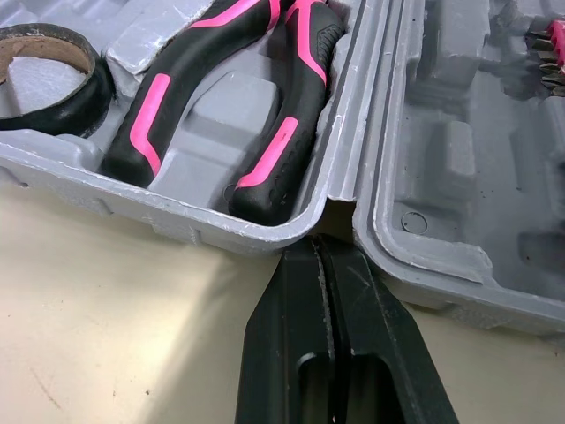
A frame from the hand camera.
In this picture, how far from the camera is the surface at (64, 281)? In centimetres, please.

That's 9.3 centimetres.

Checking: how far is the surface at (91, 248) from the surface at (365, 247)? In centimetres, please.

approx 7.6 centimetres

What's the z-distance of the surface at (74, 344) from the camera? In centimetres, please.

The surface at (74, 344) sits about 8.5 centimetres away.

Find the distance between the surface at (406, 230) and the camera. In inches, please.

Approximately 3.8 inches.

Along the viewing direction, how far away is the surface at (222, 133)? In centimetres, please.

About 10.5 centimetres from the camera.

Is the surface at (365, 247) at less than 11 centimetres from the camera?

yep

